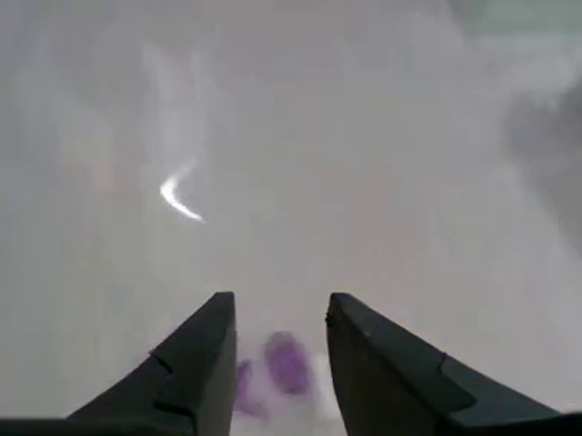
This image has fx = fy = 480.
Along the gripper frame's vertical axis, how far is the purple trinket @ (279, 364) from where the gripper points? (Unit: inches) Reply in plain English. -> The TCP, moving up or down in the tool frame to center on the purple trinket @ (279, 364), needs to go 2.2 in down.
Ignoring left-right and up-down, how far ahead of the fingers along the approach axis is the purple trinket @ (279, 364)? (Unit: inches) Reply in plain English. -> Moving straight along its axis, the tool tip reaches the level of the purple trinket @ (279, 364) after 2.4 in.
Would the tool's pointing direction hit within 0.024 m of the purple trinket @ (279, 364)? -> No
